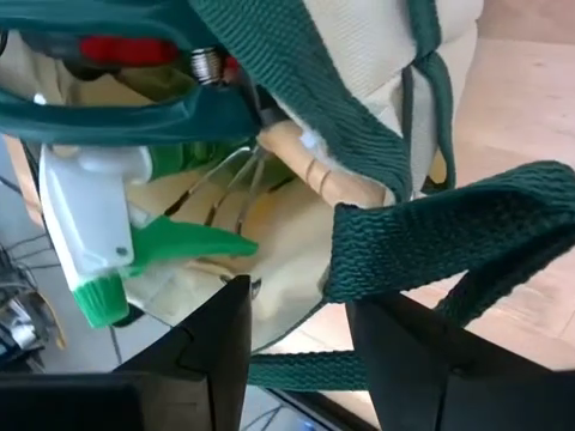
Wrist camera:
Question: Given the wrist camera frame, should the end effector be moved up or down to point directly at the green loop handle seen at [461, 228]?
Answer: up

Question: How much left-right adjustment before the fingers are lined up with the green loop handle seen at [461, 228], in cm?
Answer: right by 3.2

